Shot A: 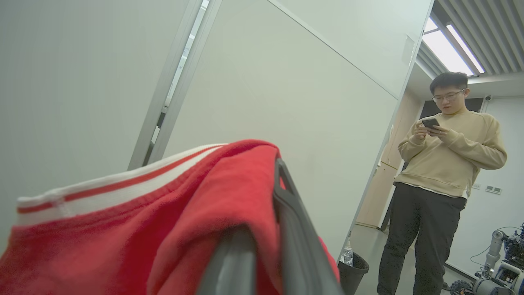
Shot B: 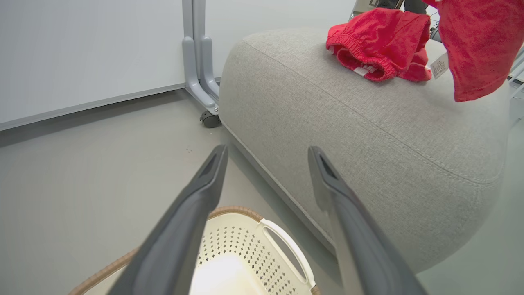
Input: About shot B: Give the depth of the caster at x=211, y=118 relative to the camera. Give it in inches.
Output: 27 in
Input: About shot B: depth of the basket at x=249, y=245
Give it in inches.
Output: 15 in
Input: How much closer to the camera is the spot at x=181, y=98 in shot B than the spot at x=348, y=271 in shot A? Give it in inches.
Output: 15 in
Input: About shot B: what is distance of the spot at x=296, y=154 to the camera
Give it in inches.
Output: 14 in
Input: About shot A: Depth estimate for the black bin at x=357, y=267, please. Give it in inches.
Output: 48 in
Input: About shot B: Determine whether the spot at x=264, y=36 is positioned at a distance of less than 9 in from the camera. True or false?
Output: false
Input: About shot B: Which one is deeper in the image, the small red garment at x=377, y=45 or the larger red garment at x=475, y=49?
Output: the small red garment
